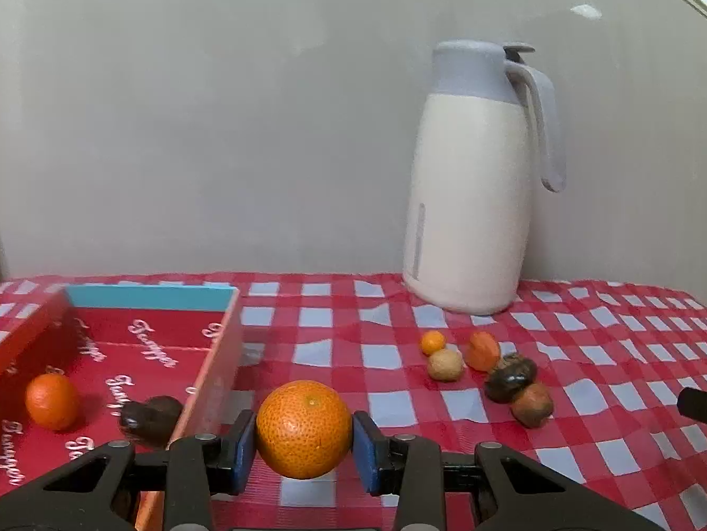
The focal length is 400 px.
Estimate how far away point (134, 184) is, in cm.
46.4
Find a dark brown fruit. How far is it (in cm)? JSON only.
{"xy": [514, 371], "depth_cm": 24.5}
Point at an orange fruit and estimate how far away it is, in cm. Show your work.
Position in the image: (303, 423)
Edge pixels: (303, 380), (303, 479)
Size in pixels = 479 − 380 = 99 px
Real size ≈ 3.4 cm
Depth = focal length × real size ÷ size in pixels = 400 × 3.4 ÷ 99 = 13.7 cm
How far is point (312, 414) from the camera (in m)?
0.128
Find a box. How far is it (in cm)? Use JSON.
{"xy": [125, 343], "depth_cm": 32.7}
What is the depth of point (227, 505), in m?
0.199
